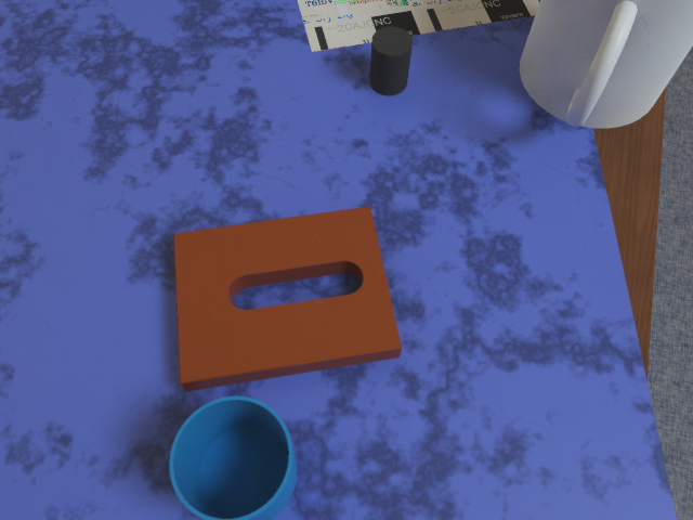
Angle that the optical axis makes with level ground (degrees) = 62
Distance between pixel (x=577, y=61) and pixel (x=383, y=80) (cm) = 10.5
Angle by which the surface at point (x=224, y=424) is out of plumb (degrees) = 2
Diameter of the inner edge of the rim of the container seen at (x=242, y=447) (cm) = 4.3
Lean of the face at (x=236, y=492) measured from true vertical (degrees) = 90
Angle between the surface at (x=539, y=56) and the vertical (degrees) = 0
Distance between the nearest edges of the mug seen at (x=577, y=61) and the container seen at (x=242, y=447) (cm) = 20.3
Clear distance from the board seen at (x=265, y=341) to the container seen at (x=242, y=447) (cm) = 1.9
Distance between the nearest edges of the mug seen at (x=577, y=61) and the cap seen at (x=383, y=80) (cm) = 6.9
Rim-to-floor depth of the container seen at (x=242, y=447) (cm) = 4.0
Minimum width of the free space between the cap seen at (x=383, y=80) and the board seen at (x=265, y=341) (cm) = 8.7
